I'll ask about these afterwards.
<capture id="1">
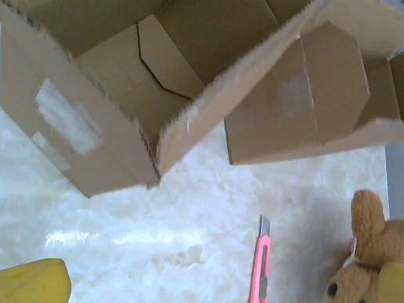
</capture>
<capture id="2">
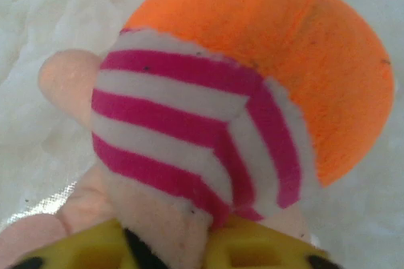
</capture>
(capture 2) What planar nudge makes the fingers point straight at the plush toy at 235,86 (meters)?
It needs 0.013 m right and 0.046 m up.

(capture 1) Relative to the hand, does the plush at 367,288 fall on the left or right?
right

